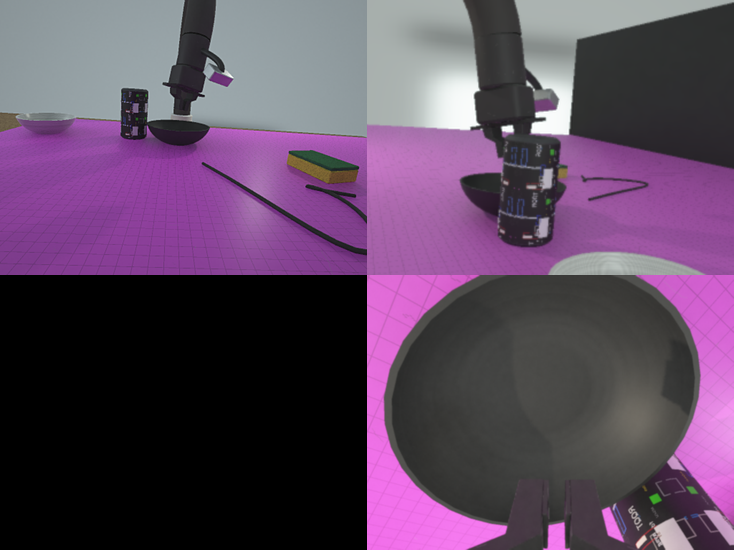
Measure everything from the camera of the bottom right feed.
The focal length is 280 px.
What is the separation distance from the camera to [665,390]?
0.520 feet

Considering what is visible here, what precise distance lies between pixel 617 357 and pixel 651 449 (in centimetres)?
6.2

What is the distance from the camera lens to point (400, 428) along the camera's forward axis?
0.422ft

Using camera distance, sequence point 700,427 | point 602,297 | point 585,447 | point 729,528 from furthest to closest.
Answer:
point 700,427
point 585,447
point 729,528
point 602,297

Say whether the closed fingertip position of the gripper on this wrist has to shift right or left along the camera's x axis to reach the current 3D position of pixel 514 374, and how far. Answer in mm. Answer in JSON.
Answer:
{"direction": "left", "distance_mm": 24}

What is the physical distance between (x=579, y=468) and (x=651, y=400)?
0.068 meters

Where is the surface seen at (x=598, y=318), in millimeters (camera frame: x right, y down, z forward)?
(25, -49, 144)

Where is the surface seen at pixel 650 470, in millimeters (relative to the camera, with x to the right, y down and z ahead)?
(63, 37, 174)

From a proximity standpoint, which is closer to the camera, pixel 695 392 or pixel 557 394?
pixel 695 392

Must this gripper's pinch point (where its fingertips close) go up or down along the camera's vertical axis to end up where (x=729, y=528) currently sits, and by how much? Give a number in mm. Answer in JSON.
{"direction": "down", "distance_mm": 31}

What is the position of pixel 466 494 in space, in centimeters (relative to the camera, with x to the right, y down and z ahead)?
(-5.1, 5.0, 16.8)

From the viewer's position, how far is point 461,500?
0.537 ft

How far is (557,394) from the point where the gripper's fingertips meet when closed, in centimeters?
7.9

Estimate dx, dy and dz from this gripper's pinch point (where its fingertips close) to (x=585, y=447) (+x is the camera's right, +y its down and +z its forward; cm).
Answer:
(2.2, -1.0, 8.4)

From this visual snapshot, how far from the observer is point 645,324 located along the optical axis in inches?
5.35

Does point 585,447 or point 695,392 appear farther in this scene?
point 585,447

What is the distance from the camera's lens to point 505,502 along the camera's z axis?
7.13 inches

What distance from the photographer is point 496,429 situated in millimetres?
182

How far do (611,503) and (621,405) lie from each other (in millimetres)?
65

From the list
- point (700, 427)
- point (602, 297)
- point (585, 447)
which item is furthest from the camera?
point (700, 427)

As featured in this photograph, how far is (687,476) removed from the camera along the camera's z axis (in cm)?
18.8

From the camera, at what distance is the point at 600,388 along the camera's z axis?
17.9 cm

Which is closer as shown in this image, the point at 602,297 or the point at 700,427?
the point at 602,297

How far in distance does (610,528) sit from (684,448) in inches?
4.37

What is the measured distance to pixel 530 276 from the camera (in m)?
0.109

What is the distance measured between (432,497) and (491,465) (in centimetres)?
4.3

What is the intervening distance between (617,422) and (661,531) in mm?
69
